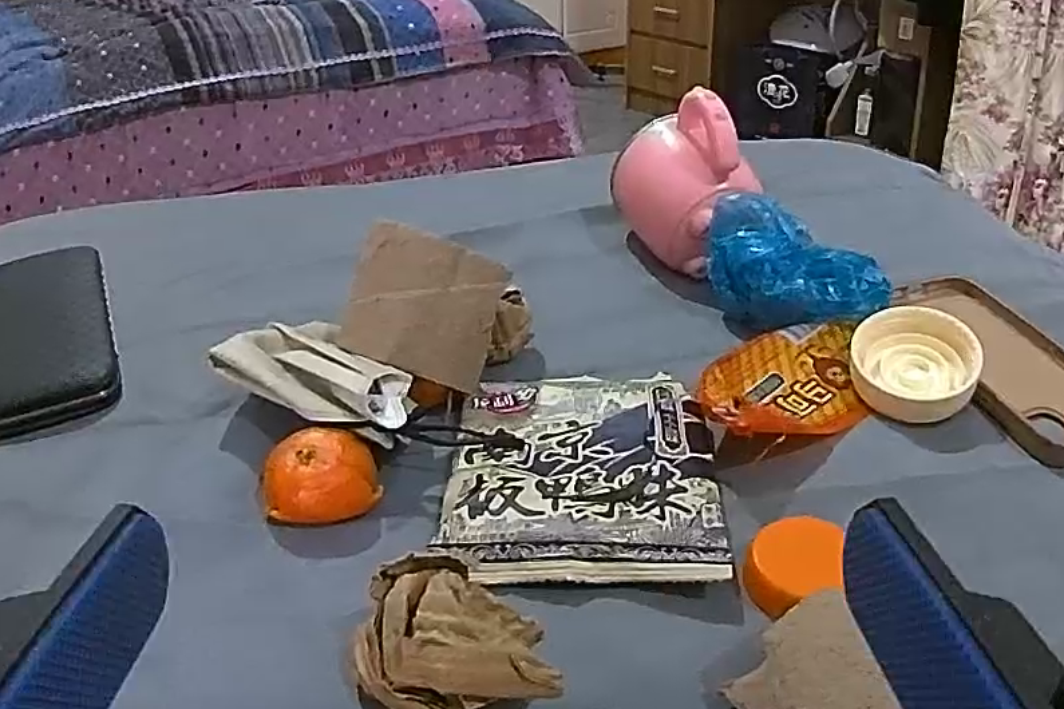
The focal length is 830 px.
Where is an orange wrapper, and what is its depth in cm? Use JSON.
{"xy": [786, 380], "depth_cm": 35.0}
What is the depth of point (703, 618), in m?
0.24
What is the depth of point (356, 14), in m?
1.29
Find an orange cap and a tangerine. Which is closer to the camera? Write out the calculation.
Orange cap: at (794, 555), depth ≈ 24.5 cm
Tangerine: at (317, 478), depth ≈ 27.6 cm
Compare the depths: 24.5 < 27.6
Answer: orange cap
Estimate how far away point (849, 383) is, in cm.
34.8
